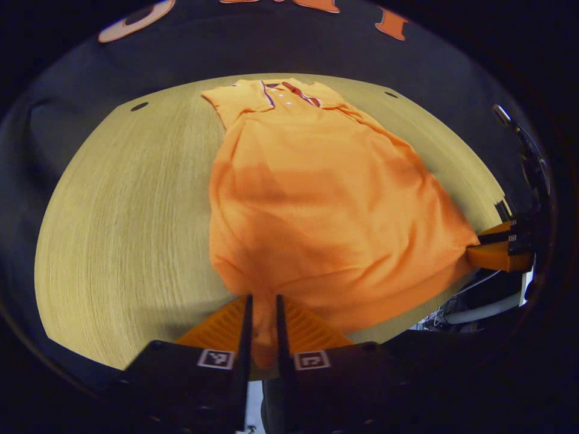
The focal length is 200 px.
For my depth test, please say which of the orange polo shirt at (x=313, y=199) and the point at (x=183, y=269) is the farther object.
The orange polo shirt at (x=313, y=199)

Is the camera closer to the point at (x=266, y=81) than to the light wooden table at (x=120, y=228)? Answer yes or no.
No

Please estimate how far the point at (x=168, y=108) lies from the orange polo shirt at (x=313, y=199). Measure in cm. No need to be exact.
40 cm

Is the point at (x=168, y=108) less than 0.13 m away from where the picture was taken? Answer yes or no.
No

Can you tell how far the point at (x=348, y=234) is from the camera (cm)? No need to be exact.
18 cm

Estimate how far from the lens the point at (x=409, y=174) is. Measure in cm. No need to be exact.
23 cm

